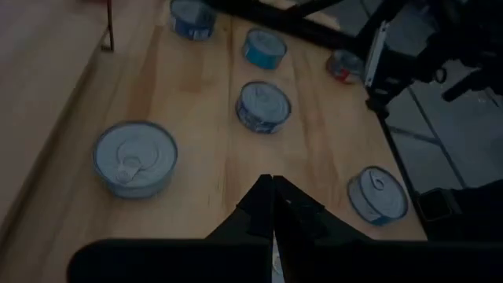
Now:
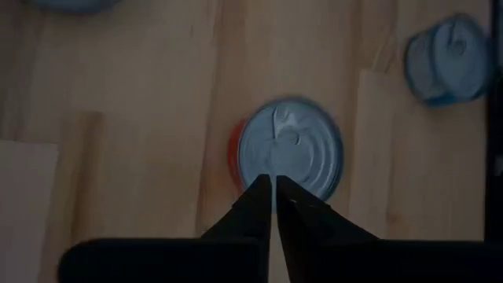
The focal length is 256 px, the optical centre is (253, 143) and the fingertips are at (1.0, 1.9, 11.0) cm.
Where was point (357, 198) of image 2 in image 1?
out of view
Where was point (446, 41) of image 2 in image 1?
[369, 181]
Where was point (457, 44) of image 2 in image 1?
[377, 181]
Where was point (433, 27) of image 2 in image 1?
[359, 174]
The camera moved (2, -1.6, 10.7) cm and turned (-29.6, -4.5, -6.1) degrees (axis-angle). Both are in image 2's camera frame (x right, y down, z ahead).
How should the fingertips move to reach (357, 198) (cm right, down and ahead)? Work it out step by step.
Match in image 1: out of view, so can't triangulate
Depth by eye ≈ 23.8 cm
Right of the camera ≈ 9.8 cm
Down from the camera ≈ 5.2 cm
Offset = (right, down, depth) - fingertips = (9.8, 5.2, 23.8) - (1.0, 1.9, 11.0) = (8.8, 3.3, 12.8) cm
Would the fingertips close on that exact spot? no
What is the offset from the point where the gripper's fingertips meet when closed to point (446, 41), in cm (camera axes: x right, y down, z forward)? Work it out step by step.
Match in image 1: (369, 181)
Lens distortion: small
Without the rotation = (369, 181) rotated by (29.6, 4.5, 6.1) degrees = (403, 58)
Shift in x = 403 - 446 = -43 px
Pixels from centre = 403 - 253 = 150 px
Depth = (focal length · move right - pixels from centre · move ahead) / shift = (256 · 2 - 150 · 10.7) / (-43) = (512 - 1605) / (-43) = -1093 / (-43) = 25.4 cm
Right of the camera ≈ 19.5 cm
Down from the camera ≈ -10.3 cm
Offset = (right, down, depth) - fingertips = (19.5, -10.3, 25.4) - (1.0, 1.9, 11.0) = (18.5, -12.2, 14.4) cm
Would the fingertips close on that exact spot? no
